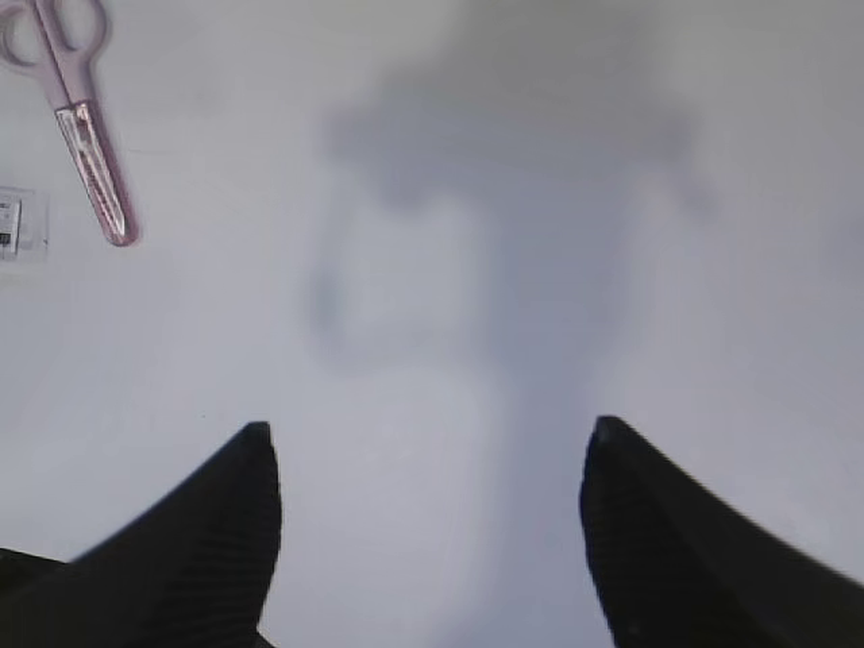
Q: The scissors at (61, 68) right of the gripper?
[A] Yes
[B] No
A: B
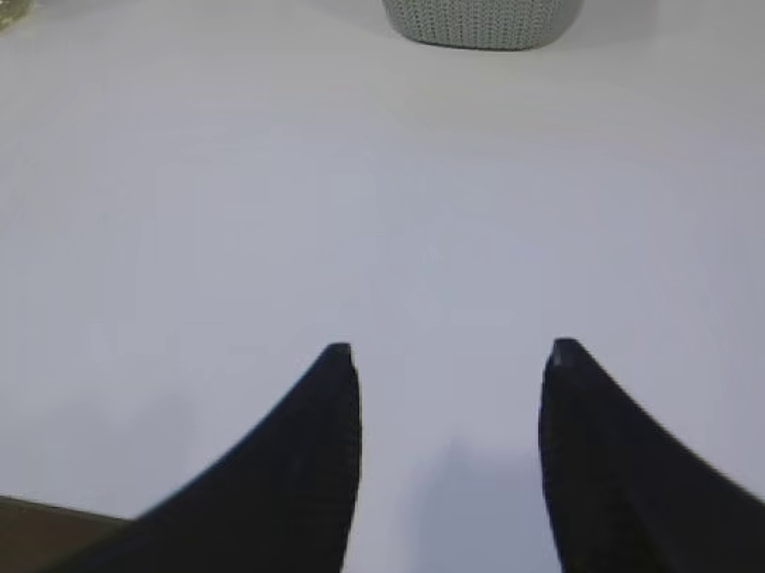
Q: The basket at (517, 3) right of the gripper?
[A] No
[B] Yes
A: B
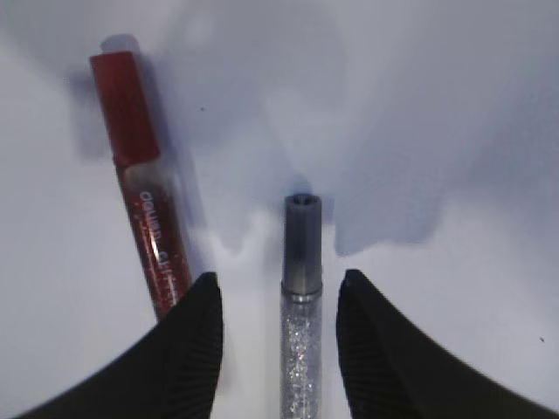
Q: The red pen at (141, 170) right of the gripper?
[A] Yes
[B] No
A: B
